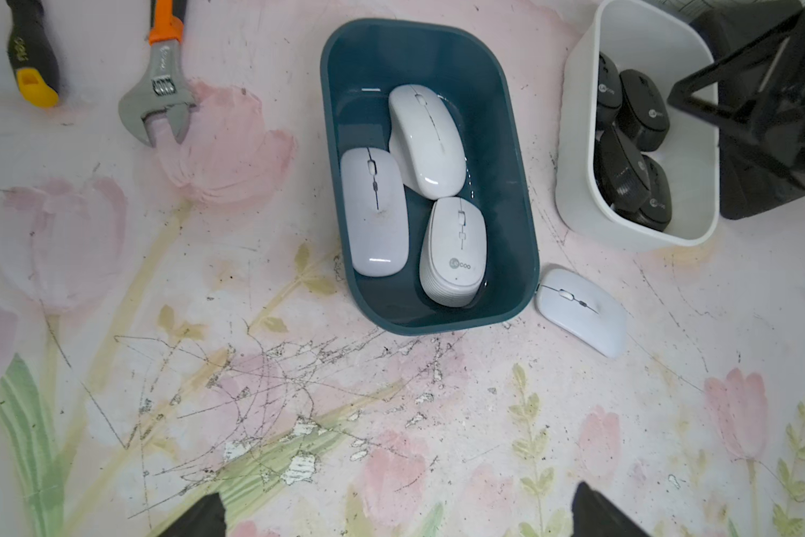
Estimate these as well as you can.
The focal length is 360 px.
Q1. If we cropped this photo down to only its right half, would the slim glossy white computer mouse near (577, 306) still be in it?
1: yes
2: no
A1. 1: yes

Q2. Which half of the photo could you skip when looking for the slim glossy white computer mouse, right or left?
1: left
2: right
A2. 1: left

